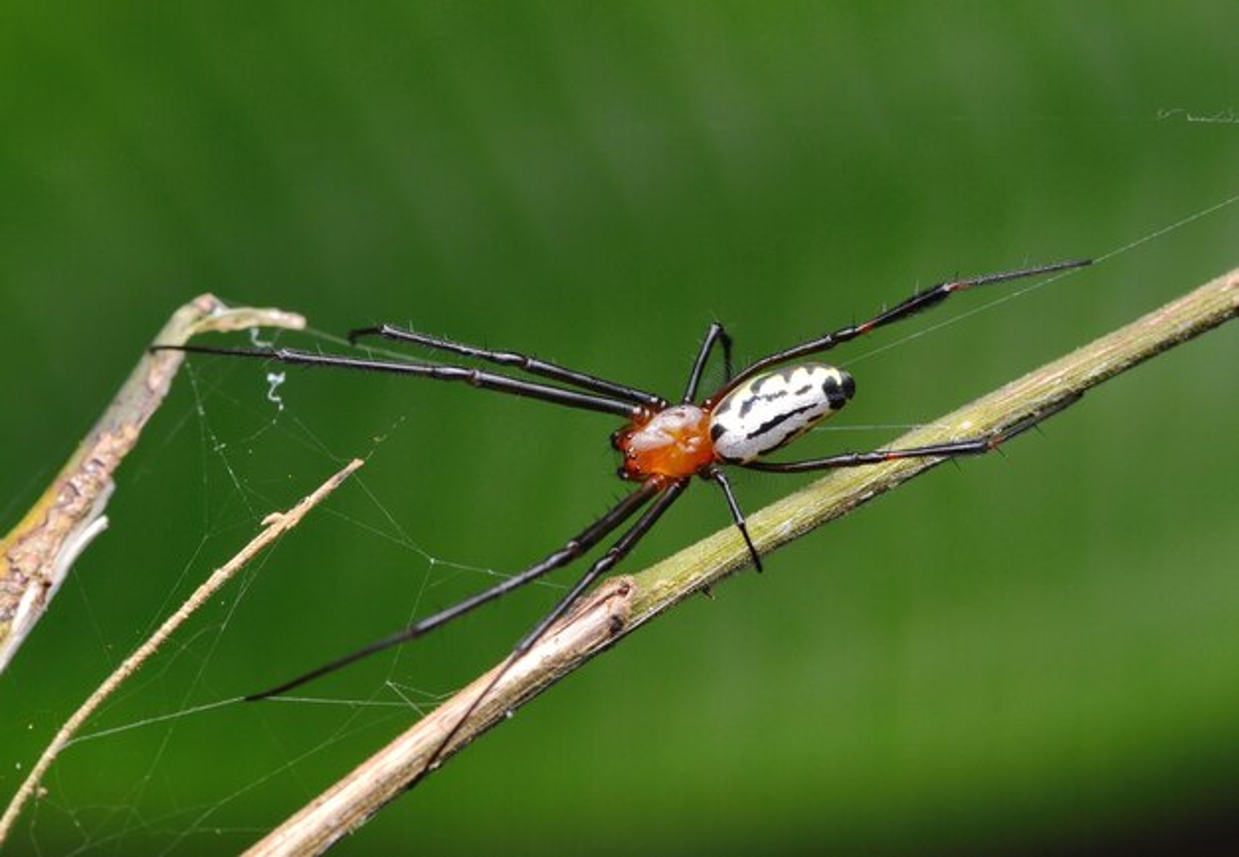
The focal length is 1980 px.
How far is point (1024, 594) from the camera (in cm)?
9.3
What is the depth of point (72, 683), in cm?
9.1
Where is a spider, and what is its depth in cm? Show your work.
Position in the image: (654, 442)
Edge pixels: (250, 695), (1089, 260)
Size in the image = sqrt((1089 - 250)**2 + (695 - 260)**2) = 945 px
Physical size ~ 4.5 cm
Depth = focal length * physical size / size in the image = 1980 * 4.5 / 945 = 9.4 cm
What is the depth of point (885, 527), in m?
0.10
